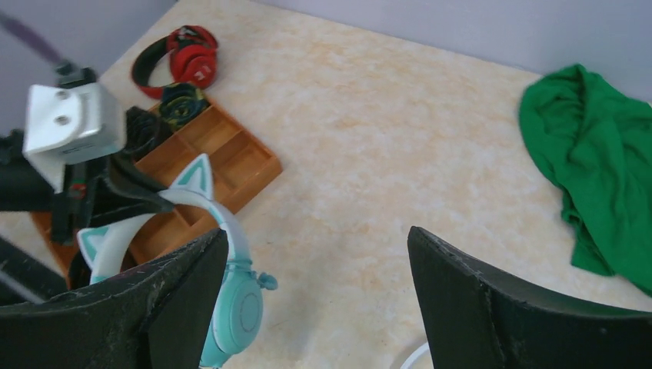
Prompt: Quick one: depth of the point at (387, 37) (m)?
Response: 0.709 m

Prompt: Does the point at (255, 221) sit beyond the 0.22 m mark from the camera? (yes/no)
Response: yes

Prompt: What depth would a depth sensor at the camera report for the point at (393, 330) (m)?
Response: 0.447 m

Prompt: Which object lies further away from the lens, the point at (398, 48) or the point at (297, 180)?
Response: the point at (398, 48)

Prompt: Find the distance between the point at (403, 173) and the camera. Answer in m.
Response: 0.556 m

Prompt: What's the 3D distance the point at (323, 17) to the point at (403, 173) (m)?
Response: 0.437 m

